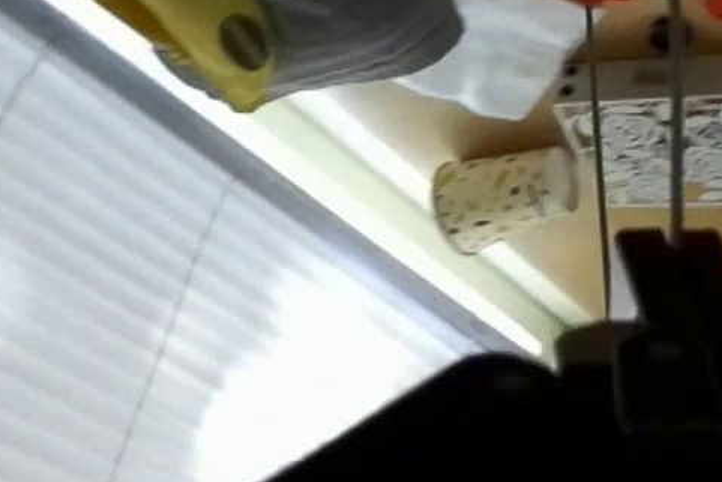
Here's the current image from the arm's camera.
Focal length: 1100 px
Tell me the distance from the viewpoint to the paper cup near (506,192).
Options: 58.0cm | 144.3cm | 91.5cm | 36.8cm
91.5cm
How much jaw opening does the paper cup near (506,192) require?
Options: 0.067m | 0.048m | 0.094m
0.067m
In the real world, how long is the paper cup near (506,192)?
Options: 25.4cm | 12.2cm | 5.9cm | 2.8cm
12.2cm
